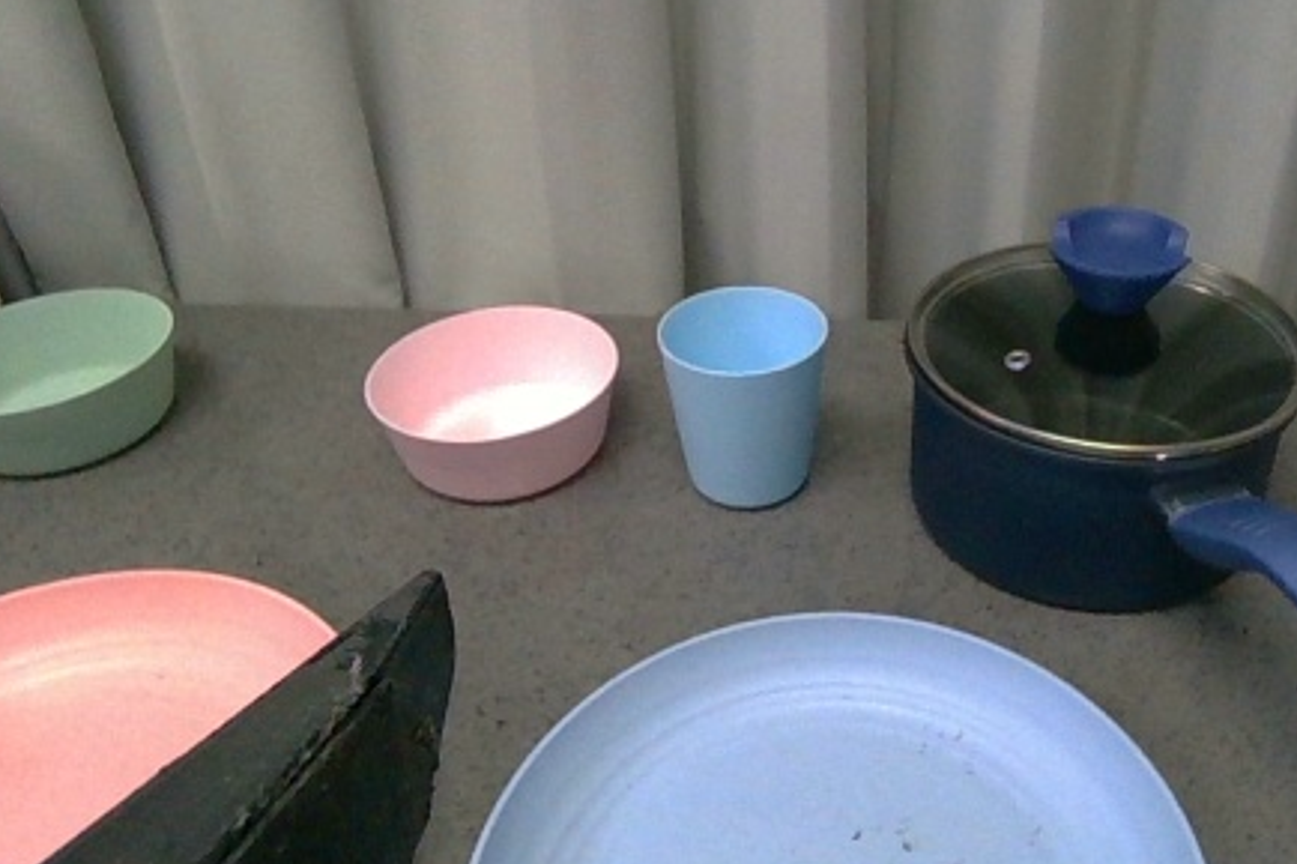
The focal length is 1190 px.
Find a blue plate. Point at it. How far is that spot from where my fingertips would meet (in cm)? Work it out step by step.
Where the fingertips would meet: pixel (913, 604), depth ≈ 10.0 cm
Blue plate: pixel (838, 847), depth ≈ 39.7 cm
Ahead = object depth - fingertip depth = 39.7 - 10.0 = 29.7 cm
Right of the fingertips ≈ -0.2 cm
Down from the fingertips ≈ 14.8 cm
Straight-line distance = √(ahead² + right² + down²) = √(29.7² + (-0.2)² + 14.8²) = 33.2 cm
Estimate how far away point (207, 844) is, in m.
0.068
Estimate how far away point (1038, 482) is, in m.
0.469
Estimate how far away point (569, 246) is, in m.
0.691
